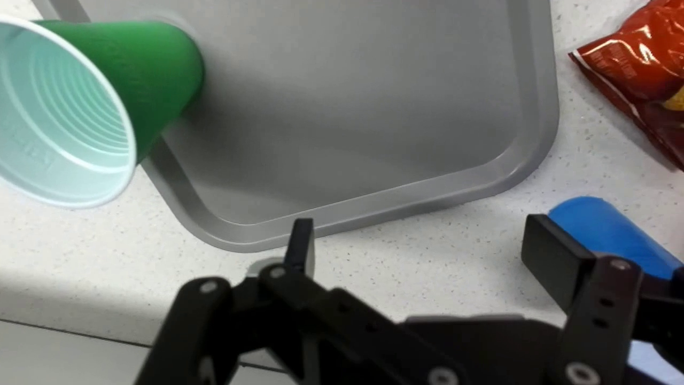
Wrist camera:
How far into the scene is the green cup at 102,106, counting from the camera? 9.8 inches.
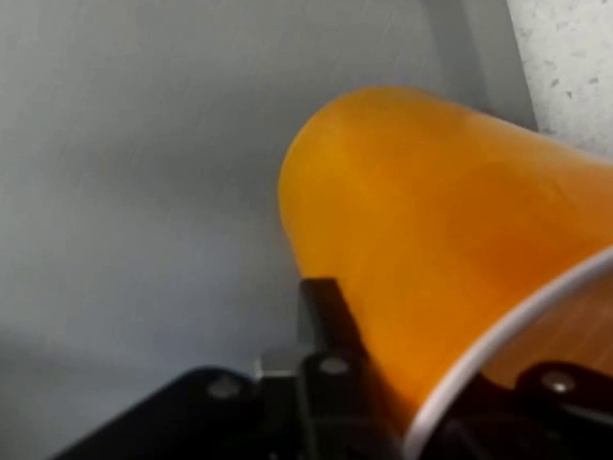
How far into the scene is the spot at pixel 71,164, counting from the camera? 10.3 inches.
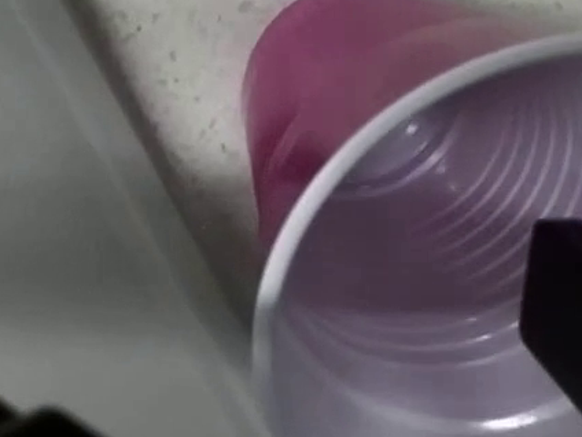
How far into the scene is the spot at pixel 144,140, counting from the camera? 10.3 inches.
